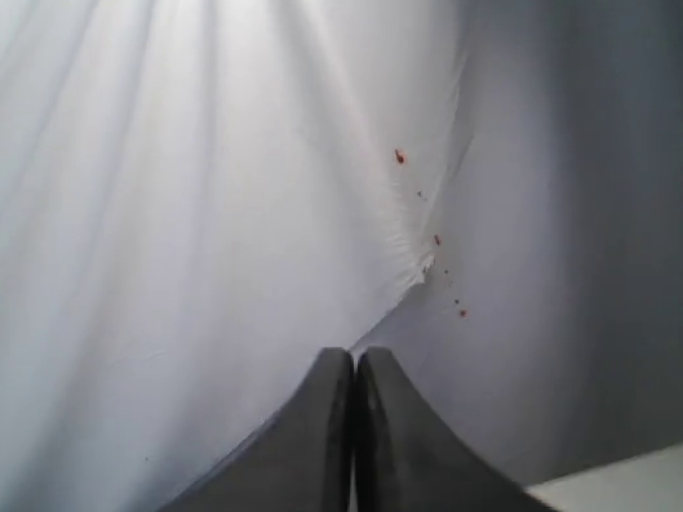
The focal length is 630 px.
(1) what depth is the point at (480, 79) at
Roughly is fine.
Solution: 99 cm
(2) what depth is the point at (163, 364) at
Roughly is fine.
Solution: 103 cm
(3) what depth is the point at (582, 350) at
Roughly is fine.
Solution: 102 cm
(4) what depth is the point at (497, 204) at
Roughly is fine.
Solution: 101 cm
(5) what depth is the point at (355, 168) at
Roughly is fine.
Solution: 97 cm
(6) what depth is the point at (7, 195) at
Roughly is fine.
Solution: 101 cm
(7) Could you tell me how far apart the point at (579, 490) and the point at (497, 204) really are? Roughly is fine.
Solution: 46 cm
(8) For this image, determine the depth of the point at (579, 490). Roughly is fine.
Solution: 69 cm
